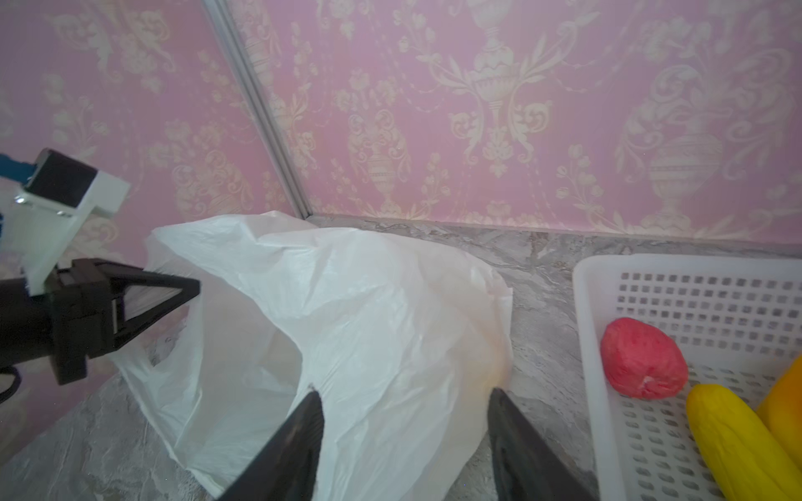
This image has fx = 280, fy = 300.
displacement to the yellow fruit at (736, 437), fingertip origin, gripper axes
Answer in a sentence.
Answer: You'd move 0.262 m to the right, 0.138 m down and 0.068 m forward.
